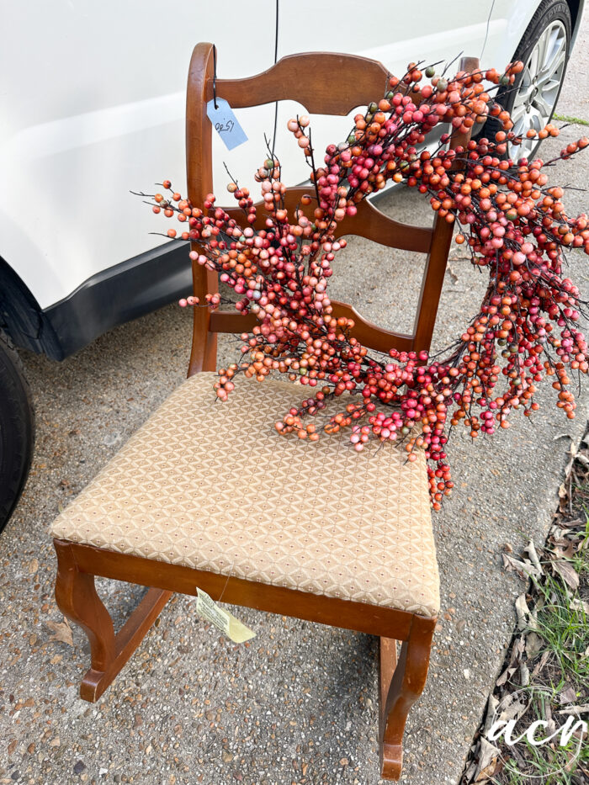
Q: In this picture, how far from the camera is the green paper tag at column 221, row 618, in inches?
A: around 34.8 inches
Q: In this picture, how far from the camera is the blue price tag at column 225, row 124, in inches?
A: around 40.7 inches
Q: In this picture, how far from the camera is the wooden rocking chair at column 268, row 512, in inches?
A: around 35.5 inches
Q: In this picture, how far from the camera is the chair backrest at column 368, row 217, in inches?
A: around 41.5 inches
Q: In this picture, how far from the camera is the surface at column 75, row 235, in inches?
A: around 47.1 inches
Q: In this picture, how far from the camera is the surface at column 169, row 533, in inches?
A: around 34.6 inches
